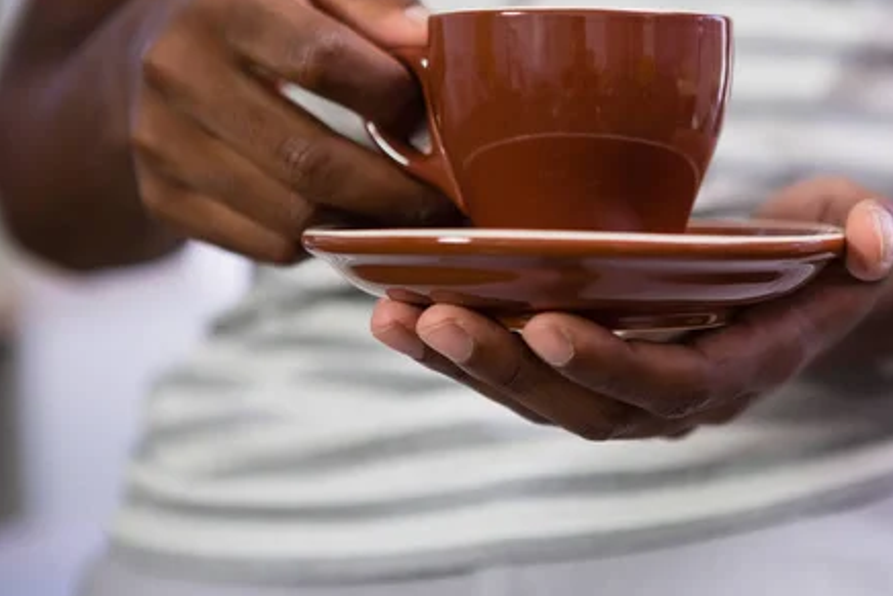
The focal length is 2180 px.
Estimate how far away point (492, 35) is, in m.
0.655
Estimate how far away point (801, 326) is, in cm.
61.2
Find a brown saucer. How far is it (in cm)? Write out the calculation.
Location: (586, 271)
Edges: (304, 246), (832, 259)
Size in pixels = sqrt((832 - 304)^2 + (259 - 246)^2) = 528 px
True size ≈ 13.4 cm
Distance from the camera = focal length * true size / size in pixels = 2180 * 13.4 / 528 = 55.3 cm
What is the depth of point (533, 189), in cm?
66.7
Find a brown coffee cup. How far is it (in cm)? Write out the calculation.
Location: (568, 115)
Edges: (367, 128), (724, 107)
Size in pixels = sqrt((724 - 367)^2 + (128 - 107)^2) = 358 px
True size ≈ 10.8 cm
Distance from the camera = focal length * true size / size in pixels = 2180 * 10.8 / 358 = 65.8 cm
